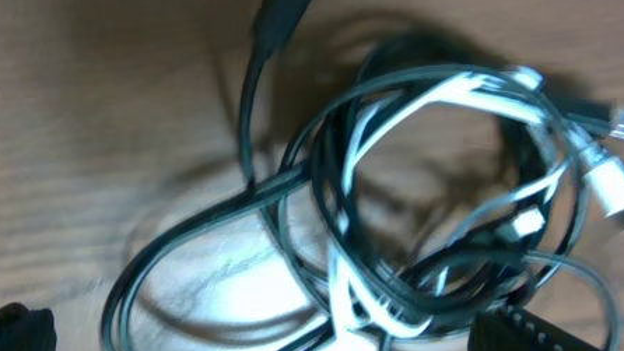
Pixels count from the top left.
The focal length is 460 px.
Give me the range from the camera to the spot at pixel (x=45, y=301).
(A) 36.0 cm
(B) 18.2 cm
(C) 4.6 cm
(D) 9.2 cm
B
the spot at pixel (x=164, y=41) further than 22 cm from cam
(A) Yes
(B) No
B
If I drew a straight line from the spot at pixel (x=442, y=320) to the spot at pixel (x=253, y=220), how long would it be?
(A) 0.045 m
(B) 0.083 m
B
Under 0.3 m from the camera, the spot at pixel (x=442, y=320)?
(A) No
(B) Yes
B
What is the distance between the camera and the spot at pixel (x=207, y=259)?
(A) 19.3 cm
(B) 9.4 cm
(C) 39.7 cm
A
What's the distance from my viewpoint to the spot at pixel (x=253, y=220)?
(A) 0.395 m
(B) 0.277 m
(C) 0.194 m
C
